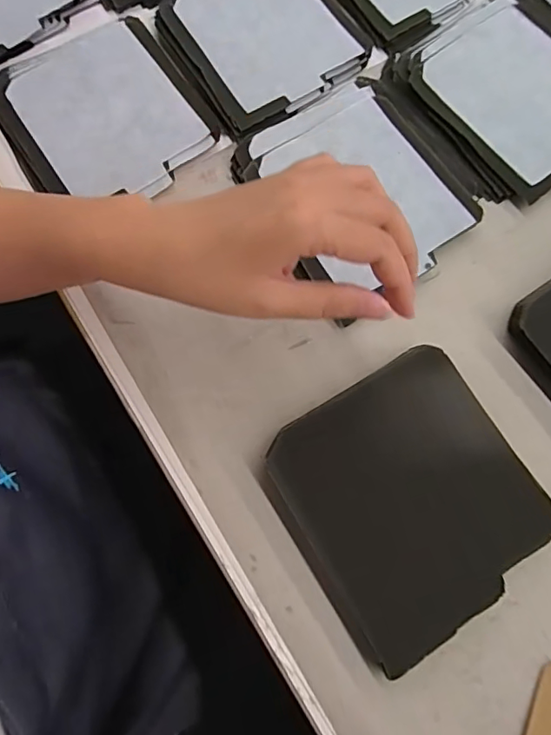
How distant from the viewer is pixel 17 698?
250 mm

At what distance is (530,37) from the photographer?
1.240 feet

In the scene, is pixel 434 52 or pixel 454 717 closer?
pixel 454 717

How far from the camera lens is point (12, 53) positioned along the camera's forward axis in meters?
0.372

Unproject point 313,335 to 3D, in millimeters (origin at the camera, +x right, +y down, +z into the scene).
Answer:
(26, -26, 351)

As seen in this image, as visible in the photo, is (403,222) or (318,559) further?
(318,559)

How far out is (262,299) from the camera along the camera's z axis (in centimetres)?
24.8

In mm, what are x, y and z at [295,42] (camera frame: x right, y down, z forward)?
(16, -254, 368)

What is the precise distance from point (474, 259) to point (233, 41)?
247 millimetres

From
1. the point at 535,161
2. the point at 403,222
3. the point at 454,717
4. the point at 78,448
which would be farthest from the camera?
the point at 78,448

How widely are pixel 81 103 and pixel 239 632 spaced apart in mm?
426

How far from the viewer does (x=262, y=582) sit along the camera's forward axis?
32.8 cm

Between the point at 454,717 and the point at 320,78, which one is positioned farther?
the point at 320,78

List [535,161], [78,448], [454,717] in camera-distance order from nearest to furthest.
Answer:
[454,717] < [535,161] < [78,448]

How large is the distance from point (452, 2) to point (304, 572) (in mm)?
435

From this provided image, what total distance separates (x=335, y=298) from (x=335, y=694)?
0.724 ft

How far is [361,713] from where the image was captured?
1.049 ft

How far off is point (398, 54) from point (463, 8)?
7.1 centimetres

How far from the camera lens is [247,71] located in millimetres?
368

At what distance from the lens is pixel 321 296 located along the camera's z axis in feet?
0.826

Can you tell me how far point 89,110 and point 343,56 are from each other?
7.73 inches

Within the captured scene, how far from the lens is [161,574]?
462 mm

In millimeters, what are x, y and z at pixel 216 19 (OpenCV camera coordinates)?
(-46, -278, 376)
